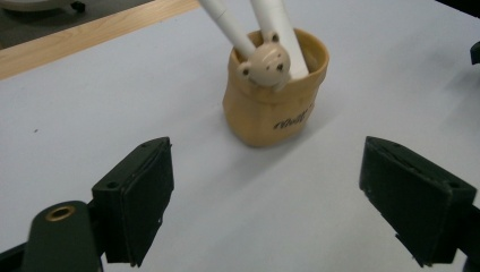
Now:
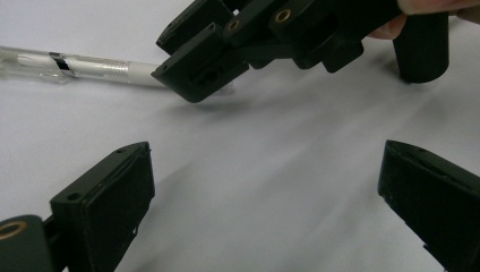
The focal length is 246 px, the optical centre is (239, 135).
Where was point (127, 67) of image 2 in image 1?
out of view
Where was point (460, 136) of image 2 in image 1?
out of view
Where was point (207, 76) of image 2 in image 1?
out of view
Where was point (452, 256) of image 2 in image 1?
on the gripper
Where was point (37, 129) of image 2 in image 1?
out of view
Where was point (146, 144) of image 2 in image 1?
on the gripper
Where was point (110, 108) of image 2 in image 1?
out of view
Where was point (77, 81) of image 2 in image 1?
out of view
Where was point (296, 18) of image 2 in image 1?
out of view
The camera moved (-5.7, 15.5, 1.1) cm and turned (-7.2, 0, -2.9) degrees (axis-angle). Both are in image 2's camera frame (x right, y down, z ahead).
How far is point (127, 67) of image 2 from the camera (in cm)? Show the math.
Same point in image 1: out of view, so can't triangulate
Depth by eye: about 12.9 cm
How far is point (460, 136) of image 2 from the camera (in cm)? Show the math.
Same point in image 1: out of view, so can't triangulate
Depth by eye: about 13.3 cm
